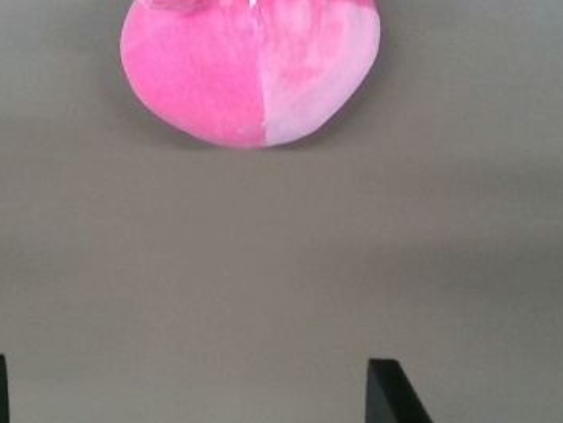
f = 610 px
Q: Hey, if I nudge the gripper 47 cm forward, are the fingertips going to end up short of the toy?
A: no
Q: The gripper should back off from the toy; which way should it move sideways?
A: left
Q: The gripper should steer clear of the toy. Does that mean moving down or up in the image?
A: down
